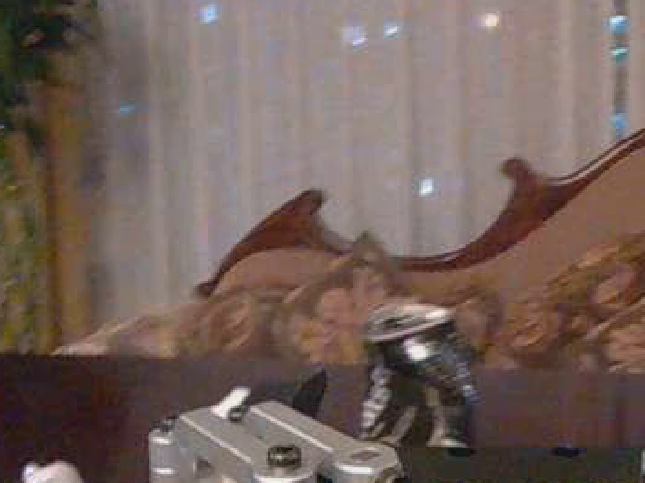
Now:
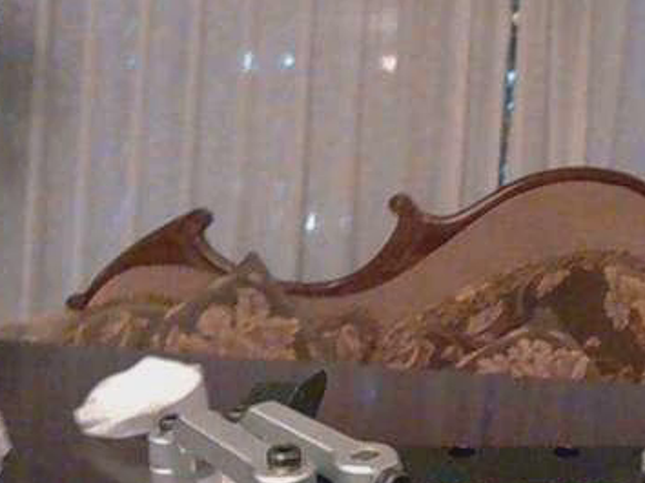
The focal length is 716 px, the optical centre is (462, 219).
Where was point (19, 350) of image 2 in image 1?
[122, 368]
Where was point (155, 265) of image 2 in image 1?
[274, 249]
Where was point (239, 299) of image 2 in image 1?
[356, 280]
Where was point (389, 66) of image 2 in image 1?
[490, 24]
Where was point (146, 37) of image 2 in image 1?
[247, 21]
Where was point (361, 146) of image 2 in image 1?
[468, 110]
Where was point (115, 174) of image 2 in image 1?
[231, 160]
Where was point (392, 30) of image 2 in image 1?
out of view
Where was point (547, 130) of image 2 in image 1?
out of view
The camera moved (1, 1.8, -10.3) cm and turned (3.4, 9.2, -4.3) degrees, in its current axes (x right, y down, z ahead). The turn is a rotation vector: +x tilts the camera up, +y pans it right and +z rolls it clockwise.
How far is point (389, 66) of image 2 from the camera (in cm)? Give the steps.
In image 1: (490, 24)
Lens distortion: small
Corrected for the turn = (490, 24) rotated by (-3.4, -9.2, 4.3) degrees = (388, 66)
Shift in x = 388 - 389 = -1 px, too small to triangulate
Depth by eye ≈ 260.1 cm
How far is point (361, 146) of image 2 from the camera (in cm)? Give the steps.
In image 1: (468, 110)
Lens distortion: small
Corrected for the turn = (468, 110) rotated by (-3.4, -9.2, 4.3) degrees = (359, 149)
Shift in y = 149 - 146 = 3 px, too small to triangulate
Depth by eye ≈ 260.9 cm
